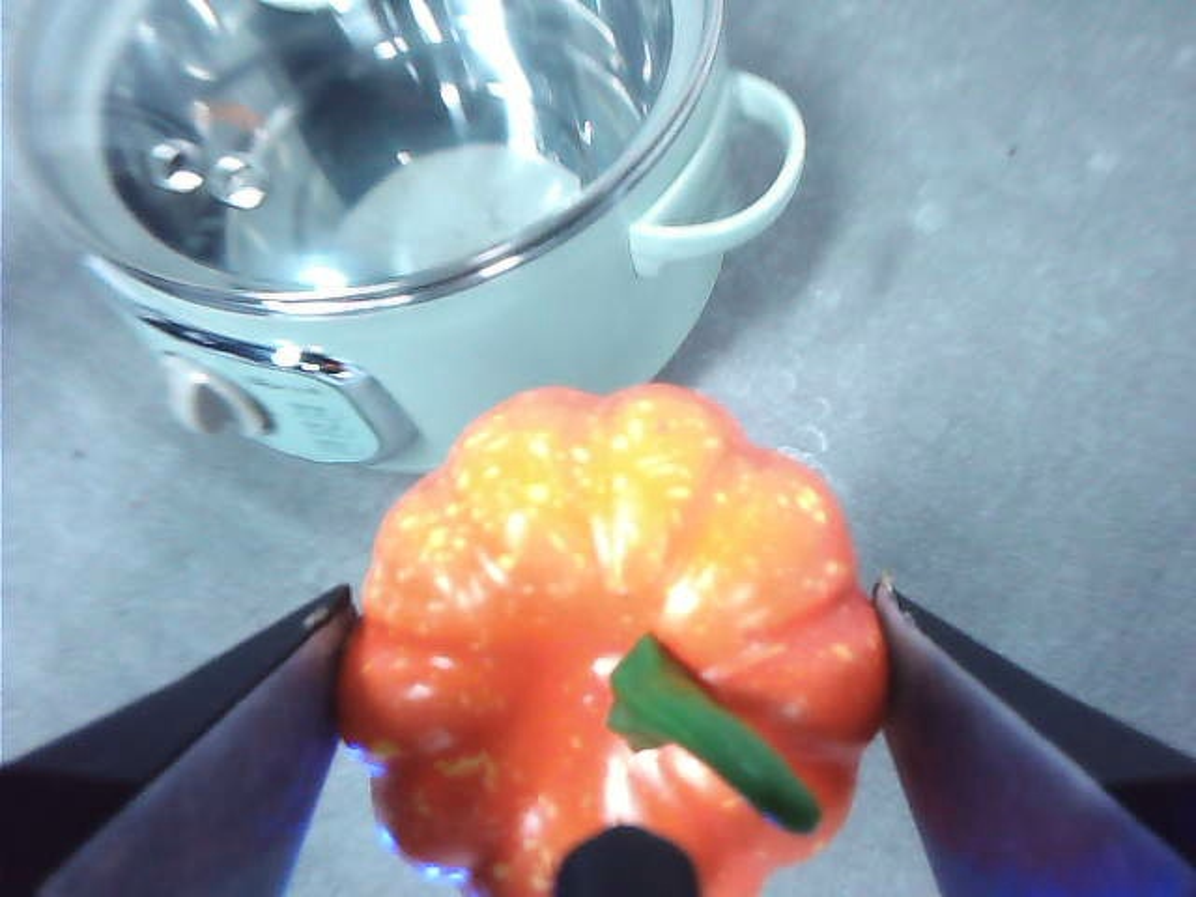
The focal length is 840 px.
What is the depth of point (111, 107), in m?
0.312
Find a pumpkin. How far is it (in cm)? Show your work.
Pixel: (606, 617)
Edge pixels: (354, 640), (881, 640)
Size in pixels = 881 − 354 = 527 px
Actual size ≈ 7.2 cm
Distance from the camera = focal length × actual size ÷ size in pixels = 840 × 7.2 ÷ 527 = 11.5 cm
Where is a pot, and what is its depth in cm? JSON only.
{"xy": [432, 281], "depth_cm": 24.1}
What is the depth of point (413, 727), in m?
0.107
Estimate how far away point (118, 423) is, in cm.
39.5
